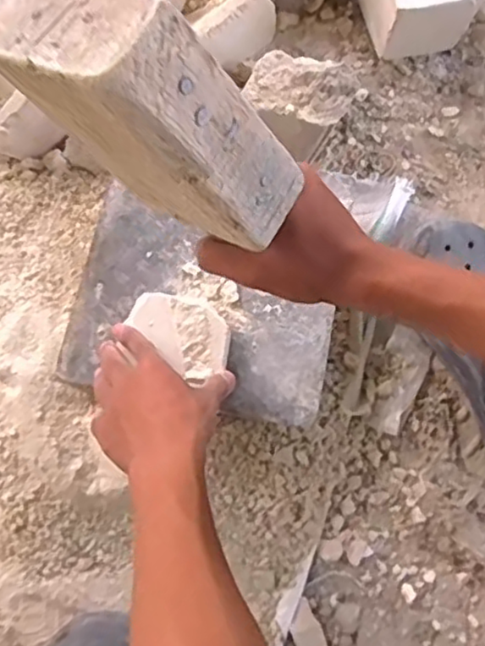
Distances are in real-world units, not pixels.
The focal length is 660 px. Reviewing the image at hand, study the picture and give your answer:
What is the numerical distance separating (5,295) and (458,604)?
1.660 feet

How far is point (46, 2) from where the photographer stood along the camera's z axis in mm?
269

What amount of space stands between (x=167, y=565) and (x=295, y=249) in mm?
180

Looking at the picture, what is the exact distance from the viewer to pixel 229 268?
37.9 centimetres

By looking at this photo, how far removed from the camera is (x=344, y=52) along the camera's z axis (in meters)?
0.756

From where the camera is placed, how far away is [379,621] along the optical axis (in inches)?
25.31

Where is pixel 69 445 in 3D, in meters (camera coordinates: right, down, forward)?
(-0.149, 0.100, 0.599)

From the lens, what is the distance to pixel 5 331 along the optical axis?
0.617 metres

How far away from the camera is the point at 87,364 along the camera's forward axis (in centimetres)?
61.8

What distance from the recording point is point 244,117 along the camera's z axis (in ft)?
0.949

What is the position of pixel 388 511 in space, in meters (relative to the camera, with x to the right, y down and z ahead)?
(0.139, 0.172, 0.659)

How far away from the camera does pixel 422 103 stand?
732 millimetres

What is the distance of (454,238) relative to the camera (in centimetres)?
61.9

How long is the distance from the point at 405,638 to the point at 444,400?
21.1 centimetres

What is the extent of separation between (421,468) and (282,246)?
0.368m

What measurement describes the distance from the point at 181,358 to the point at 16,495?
17.9 centimetres

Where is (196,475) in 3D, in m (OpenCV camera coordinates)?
(-0.028, 0.091, 0.433)
